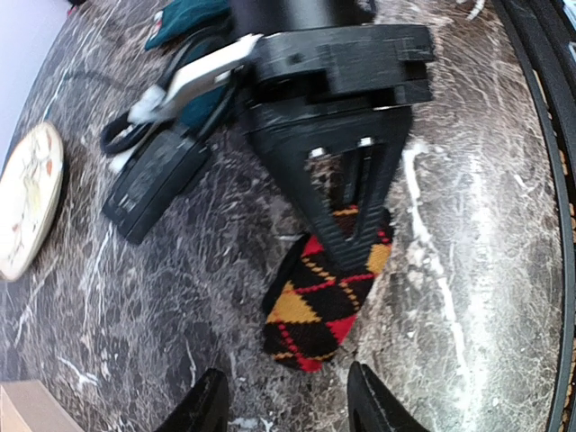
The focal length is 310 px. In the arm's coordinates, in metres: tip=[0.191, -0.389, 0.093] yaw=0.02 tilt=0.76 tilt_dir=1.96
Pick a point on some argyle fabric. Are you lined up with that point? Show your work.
Argyle fabric: at (312, 301)
Spot straight below the gripper: (320, 353)
Gap right in the image ≈ -0.003 m
Gap up in the image ≈ 0.025 m
Image right, in the arm's axes = (cos(yaw), sin(yaw)) = (cos(0.02), sin(0.02)) = (1.000, 0.020)
Image up, in the arm's axes = (-sin(yaw), cos(yaw)) = (-0.020, 1.000)
Move = gap right · image right + gap up · image up = -0.003 · (1.000, 0.020) + 0.025 · (-0.020, 1.000) = (-0.004, 0.025) m
New position = tip + move = (0.191, -0.389) + (-0.004, 0.025) = (0.187, -0.364) m
Distance to move = √((-0.004)² + 0.025²) = 0.025 m
Lined up (within 0.02 m)? 0.025 ≥ 0.02, so no
